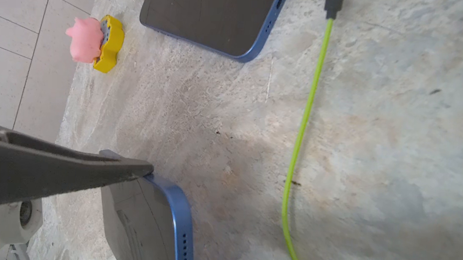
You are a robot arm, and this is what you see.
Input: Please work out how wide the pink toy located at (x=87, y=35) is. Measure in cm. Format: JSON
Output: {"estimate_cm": 3}
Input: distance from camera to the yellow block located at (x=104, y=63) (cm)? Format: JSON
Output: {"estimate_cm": 30}
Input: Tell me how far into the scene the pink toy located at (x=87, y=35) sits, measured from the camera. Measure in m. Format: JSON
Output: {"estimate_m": 0.29}
